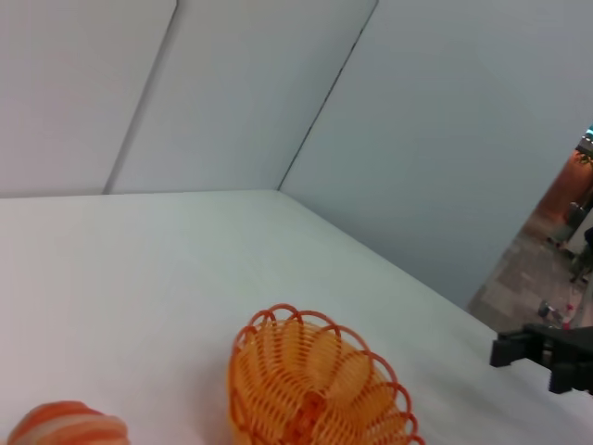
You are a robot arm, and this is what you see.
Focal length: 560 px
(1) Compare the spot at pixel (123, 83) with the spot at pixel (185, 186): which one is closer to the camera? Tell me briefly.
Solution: Going with the spot at pixel (123, 83).
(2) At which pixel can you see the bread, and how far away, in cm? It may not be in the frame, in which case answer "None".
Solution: (65, 425), 25 cm
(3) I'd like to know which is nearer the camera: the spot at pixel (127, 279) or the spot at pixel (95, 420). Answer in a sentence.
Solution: I'd say the spot at pixel (95, 420).
